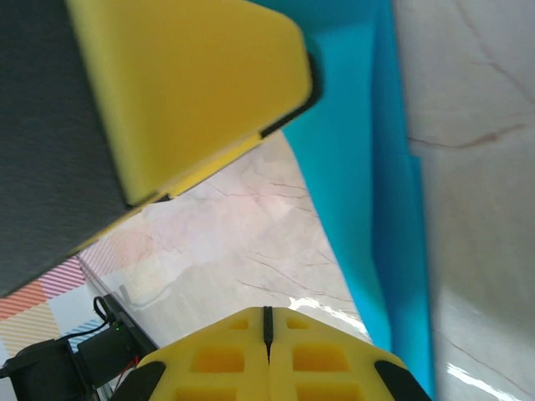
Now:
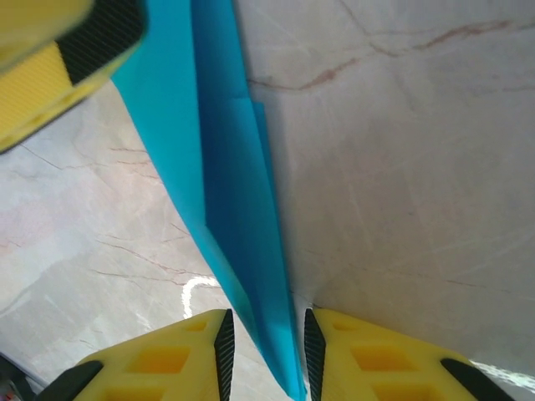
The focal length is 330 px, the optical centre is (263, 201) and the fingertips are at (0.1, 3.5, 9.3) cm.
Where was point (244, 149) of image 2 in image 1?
[399, 195]
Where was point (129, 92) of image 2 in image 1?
[300, 142]
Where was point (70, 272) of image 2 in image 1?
[218, 279]
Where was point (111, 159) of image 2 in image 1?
[271, 192]
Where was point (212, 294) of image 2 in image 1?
[346, 317]
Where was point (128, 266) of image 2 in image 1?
[270, 282]
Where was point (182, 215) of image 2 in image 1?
[334, 246]
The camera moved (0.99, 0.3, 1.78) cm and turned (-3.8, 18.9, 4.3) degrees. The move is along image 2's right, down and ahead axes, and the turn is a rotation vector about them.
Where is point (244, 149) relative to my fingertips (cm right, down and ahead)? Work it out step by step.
Same point in image 1: (399, 195)
Lens distortion: small
Without the rotation = (399, 195) rotated by (3.8, -18.9, -4.3) degrees = (282, 169)
Parallax in x = 282 - 244 = 38 px
Pixels from centre = 282 - 263 = 19 px
Depth = (focal length × move right - pixels from centre × move ahead) / parallax = (330 × 0.99 - 19 × 1.78) / 38 = (326.7 - 33.82) / 38 = 292.88 / 38 = 7.7 cm
Right of the camera = (x - centre x) × depth / focal length = (244 - 263) × 7.7 / 330 = -0.4 cm
Down from the camera = (y - centre y) × depth / focal length = (149 - 201) × 7.7 / 330 = -1.2 cm
Offset = (right, down, depth) - fingertips = (-0.4, -1.2, 7.7) - (0.1, 3.5, 9.3) = (-0.5, -4.7, -1.6) cm
Would closing now pinch that exact spot? no
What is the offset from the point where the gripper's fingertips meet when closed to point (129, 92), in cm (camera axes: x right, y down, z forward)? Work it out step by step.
Same point in image 1: (300, 142)
Lens distortion: small
Without the rotation = (300, 142) rotated by (3.8, -18.9, -4.3) degrees = (184, 119)
Parallax in x = 184 - 129 = 55 px
Pixels from centre = 184 - 263 = -79 px
Depth = (focal length × move right - pixels from centre × move ahead) / parallax = (330 × 0.99 - (-79) × 1.78) / 55 = (326.7 - (-140.62)) / 55 = 467.32 / 55 = 8.5 cm
Right of the camera = (x - centre x) × depth / focal length = (129 - 263) × 8.5 / 330 = -3.5 cm
Down from the camera = (y - centre y) × depth / focal length = (92 - 201) × 8.5 / 330 = -2.8 cm
Offset = (right, down, depth) - fingertips = (-3.5, -2.8, 8.5) - (0.1, 3.5, 9.3) = (-3.6, -6.3, -0.8) cm
Would closing now pinch that exact spot? no
